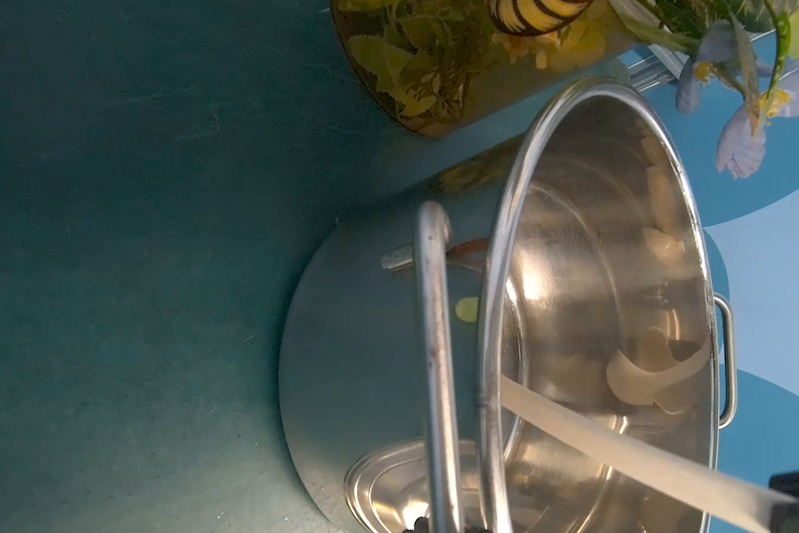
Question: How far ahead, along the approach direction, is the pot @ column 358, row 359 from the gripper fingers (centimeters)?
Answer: About 8.0 centimeters.

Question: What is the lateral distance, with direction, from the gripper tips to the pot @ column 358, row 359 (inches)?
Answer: Roughly 1.7 inches to the left.

